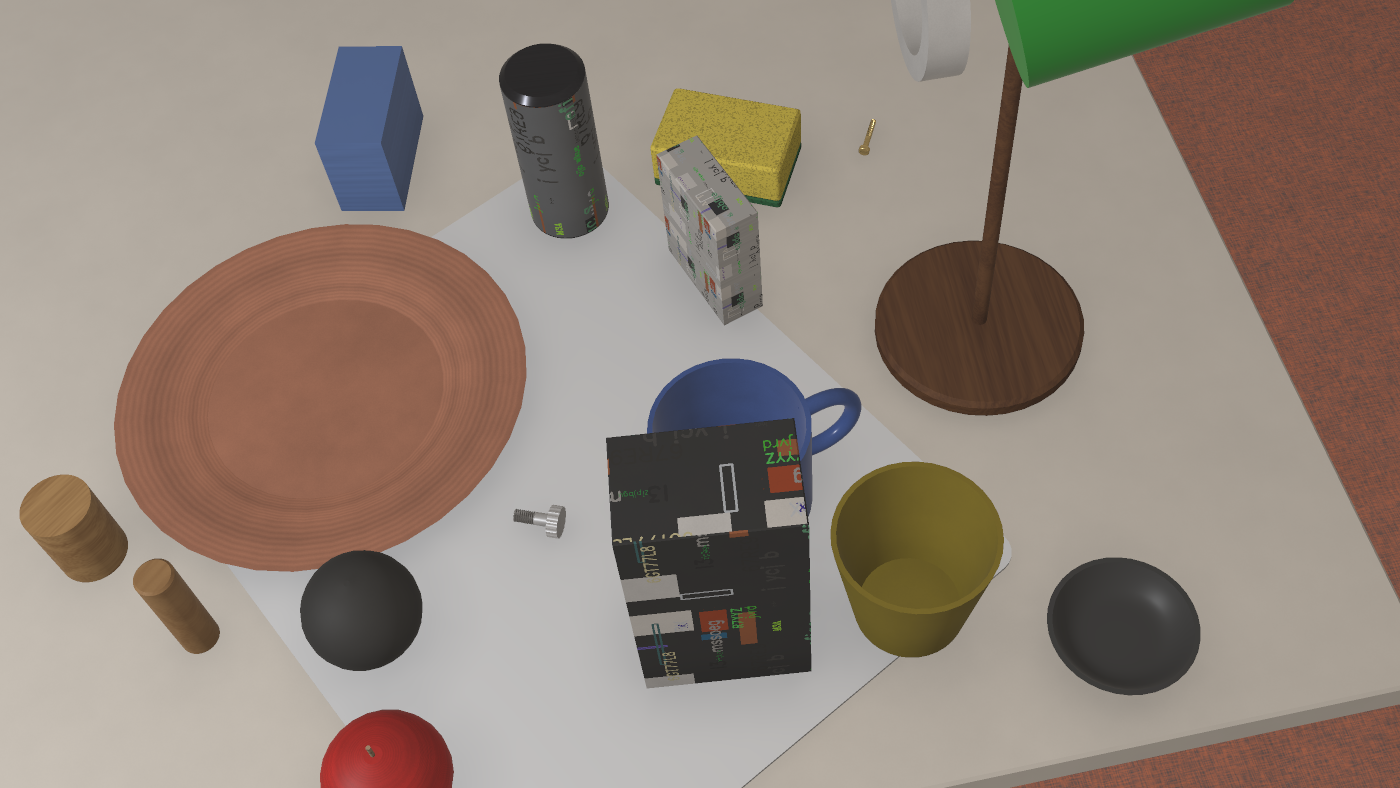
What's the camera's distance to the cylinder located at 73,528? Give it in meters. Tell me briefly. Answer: Depth: 0.888 meters.
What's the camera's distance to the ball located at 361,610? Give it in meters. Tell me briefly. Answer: Depth: 0.839 meters.
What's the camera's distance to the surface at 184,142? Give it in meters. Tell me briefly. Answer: Depth: 1.125 meters.
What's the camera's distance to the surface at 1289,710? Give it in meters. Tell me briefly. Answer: Depth: 0.842 meters.
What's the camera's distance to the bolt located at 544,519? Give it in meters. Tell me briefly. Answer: Depth: 0.918 meters.
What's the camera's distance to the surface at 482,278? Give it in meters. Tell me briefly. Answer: Depth: 1.017 meters.
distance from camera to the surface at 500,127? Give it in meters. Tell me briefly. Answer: Close to 1.113 meters.
